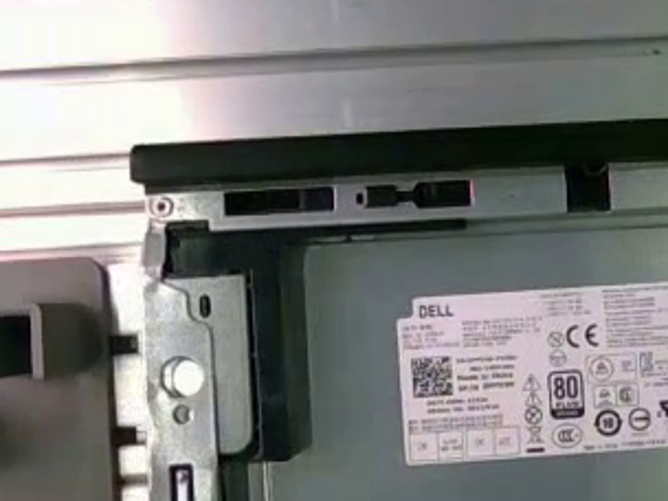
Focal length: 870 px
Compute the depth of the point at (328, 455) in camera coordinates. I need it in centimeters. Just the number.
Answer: 22.2
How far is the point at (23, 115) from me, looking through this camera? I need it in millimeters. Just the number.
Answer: 405
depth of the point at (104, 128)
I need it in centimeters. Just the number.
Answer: 40.0
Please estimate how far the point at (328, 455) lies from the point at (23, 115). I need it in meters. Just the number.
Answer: 0.253
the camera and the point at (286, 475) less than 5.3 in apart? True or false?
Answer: false
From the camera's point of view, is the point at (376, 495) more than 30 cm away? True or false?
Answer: false
